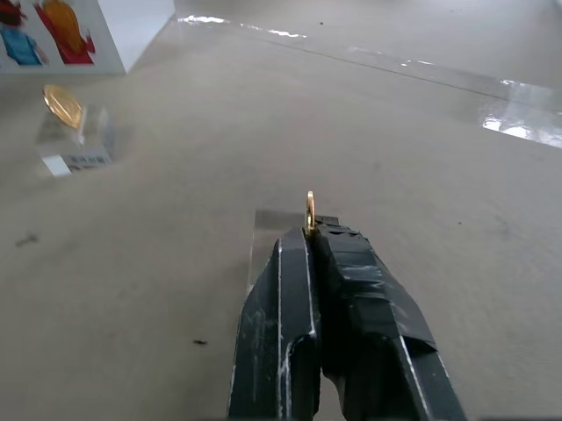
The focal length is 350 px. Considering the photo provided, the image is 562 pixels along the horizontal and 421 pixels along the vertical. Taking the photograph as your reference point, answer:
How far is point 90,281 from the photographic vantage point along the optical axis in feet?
0.425

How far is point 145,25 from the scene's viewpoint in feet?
0.885

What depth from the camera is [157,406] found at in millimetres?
100

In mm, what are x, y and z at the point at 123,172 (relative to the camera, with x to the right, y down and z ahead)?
(-76, -20, 171)

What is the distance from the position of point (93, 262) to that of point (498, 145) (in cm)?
19.3

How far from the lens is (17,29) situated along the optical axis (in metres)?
0.225

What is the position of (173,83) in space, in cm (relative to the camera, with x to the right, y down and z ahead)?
(-6.8, -8.6, 22.9)

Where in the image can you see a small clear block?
[75, 144]

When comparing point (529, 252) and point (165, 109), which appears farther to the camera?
point (165, 109)

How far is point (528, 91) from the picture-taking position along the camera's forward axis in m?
0.201

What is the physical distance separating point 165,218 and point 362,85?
0.146 metres

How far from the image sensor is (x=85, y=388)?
4.11 inches

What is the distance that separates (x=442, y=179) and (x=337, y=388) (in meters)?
0.118

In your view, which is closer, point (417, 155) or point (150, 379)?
point (150, 379)

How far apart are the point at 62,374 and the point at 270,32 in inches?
10.55

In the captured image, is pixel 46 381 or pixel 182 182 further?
pixel 182 182

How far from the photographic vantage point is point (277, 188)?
15.7 centimetres

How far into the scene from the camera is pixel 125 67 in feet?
0.790
